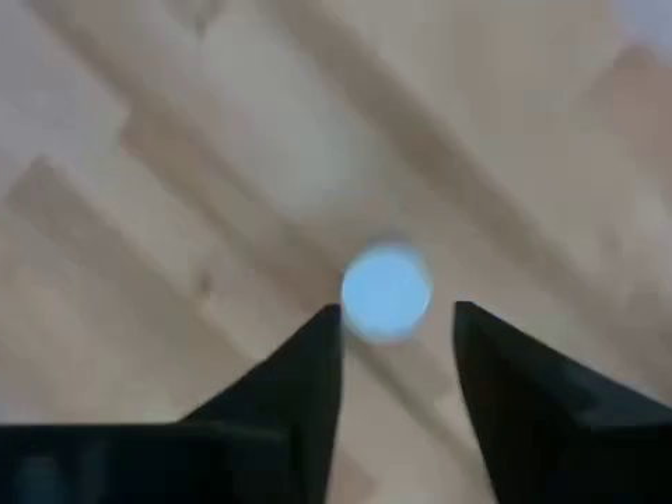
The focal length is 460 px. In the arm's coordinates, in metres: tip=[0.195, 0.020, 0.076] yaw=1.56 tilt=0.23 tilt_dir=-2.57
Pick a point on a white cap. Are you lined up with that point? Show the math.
White cap: at (387, 282)
Spot straight below the gripper: (411, 290)
Error right in the picture ~ -0.008 m
Error up in the picture ~ 0.002 m
Picture right, in the arm's axes = (cos(yaw), sin(yaw)) = (cos(1.56), sin(1.56)) = (0.011, 1.000)
Picture up, in the arm's axes = (-sin(yaw), cos(yaw)) = (-1.000, 0.011)
Move = error right * picture right + error up * picture up = -0.008 * (0.011, 1.000) + 0.002 * (-1.000, 0.011) = (-0.002, -0.008) m
Goal = tip + move = (0.195, 0.020) + (-0.002, -0.008) = (0.193, 0.012) m
Length of the move = sqrt((-0.002)**2 + (-0.008)**2) = 0.008 m
Lined up (within 0.02 m)? 0.008 < 0.02, so yes
